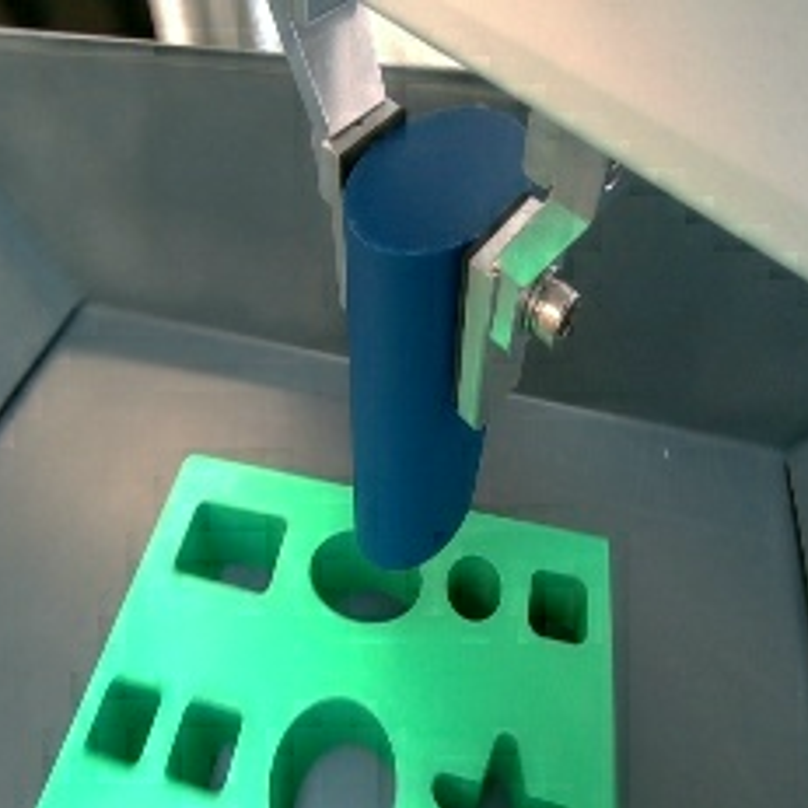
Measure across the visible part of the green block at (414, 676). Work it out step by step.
Physical span ~ 23.4 cm
Opposite edges: (92, 676), (610, 676)
Apparent span = 610 - 92 = 518 px
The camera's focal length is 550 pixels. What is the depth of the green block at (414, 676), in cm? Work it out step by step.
Distance from the camera = focal length * physical span / apparent span = 550 * 23.4 / 518 = 24.8 cm
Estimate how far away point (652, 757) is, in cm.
26.9
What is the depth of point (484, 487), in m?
0.350
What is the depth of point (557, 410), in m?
0.379
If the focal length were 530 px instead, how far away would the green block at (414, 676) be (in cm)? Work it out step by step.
Distance from the camera = focal length * physical span / apparent span = 530 * 23.4 / 518 = 23.9 cm
